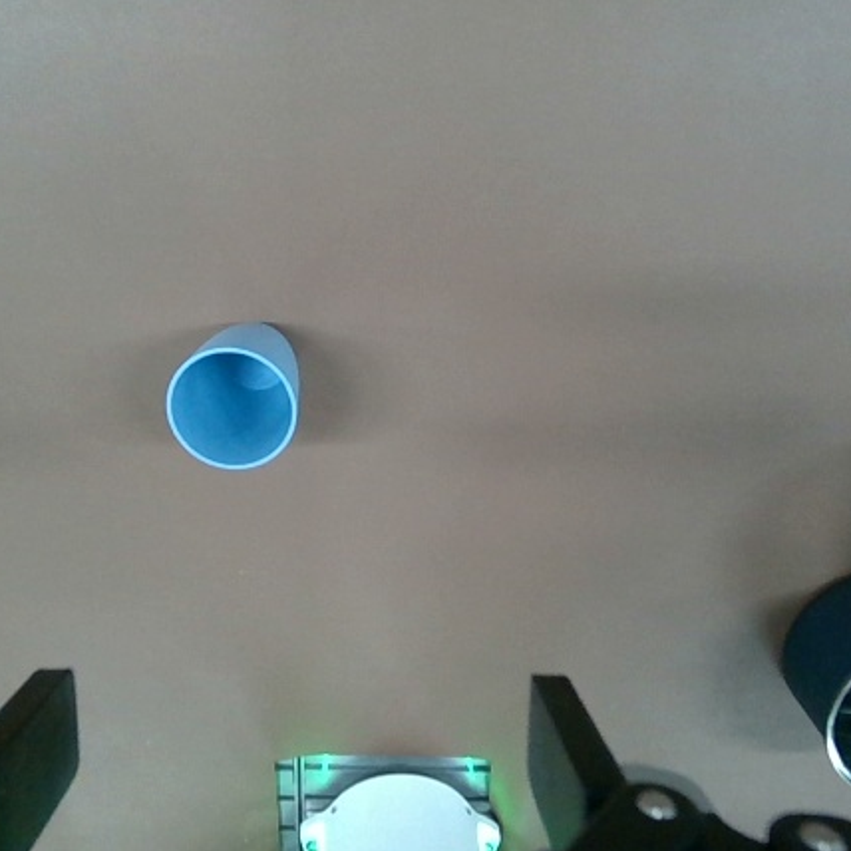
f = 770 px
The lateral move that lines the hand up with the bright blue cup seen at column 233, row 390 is 7.5 centimetres to the left.
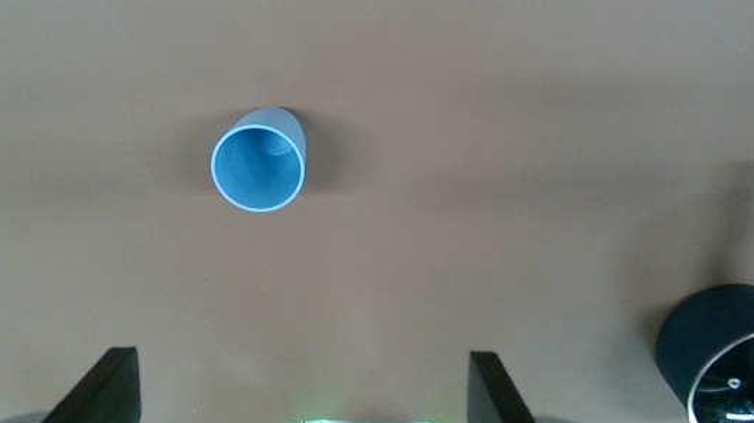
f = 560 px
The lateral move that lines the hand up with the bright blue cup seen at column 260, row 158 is 6.9 centimetres to the left.
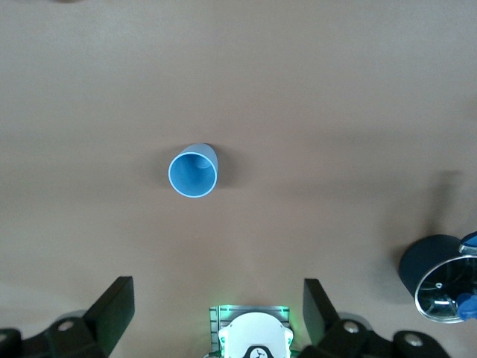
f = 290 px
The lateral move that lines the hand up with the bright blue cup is 7.1 centimetres to the left.
